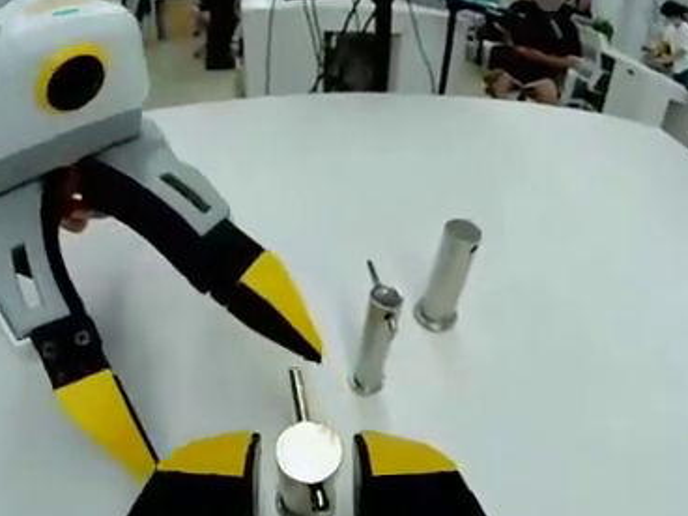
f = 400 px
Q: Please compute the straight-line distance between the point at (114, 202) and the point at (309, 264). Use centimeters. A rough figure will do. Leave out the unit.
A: 14
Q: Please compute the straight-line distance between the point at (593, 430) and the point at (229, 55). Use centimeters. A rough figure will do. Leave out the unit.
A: 371
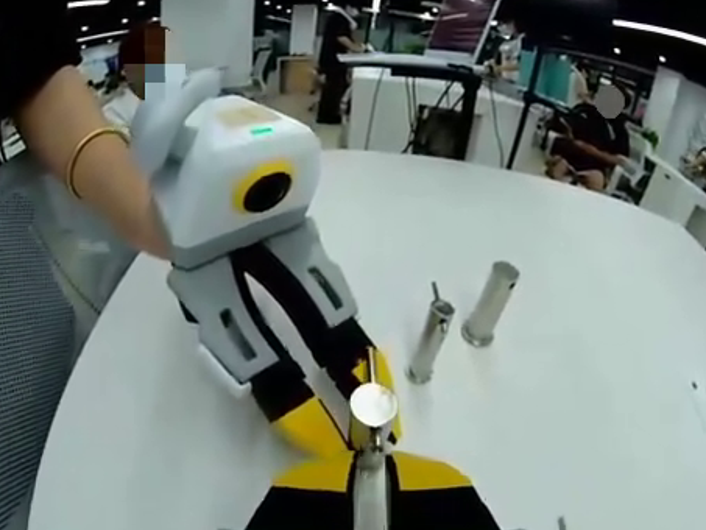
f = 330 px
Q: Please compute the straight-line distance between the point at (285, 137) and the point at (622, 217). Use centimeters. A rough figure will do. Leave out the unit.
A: 68
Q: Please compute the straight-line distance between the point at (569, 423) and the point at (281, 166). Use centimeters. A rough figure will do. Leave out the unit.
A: 24
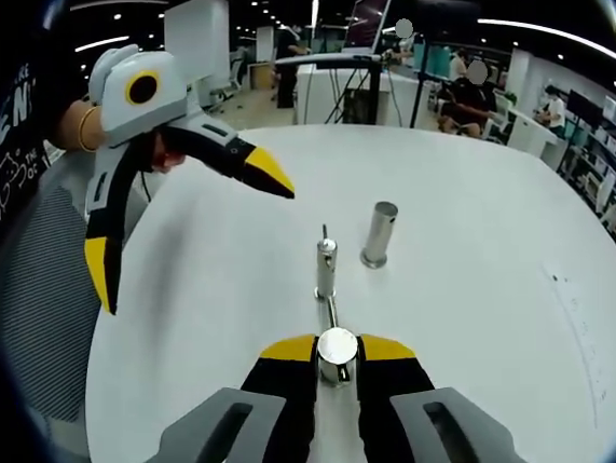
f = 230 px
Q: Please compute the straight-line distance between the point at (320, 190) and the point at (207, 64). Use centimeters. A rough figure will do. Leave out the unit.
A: 398
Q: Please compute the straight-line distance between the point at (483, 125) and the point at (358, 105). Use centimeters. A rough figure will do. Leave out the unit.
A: 129
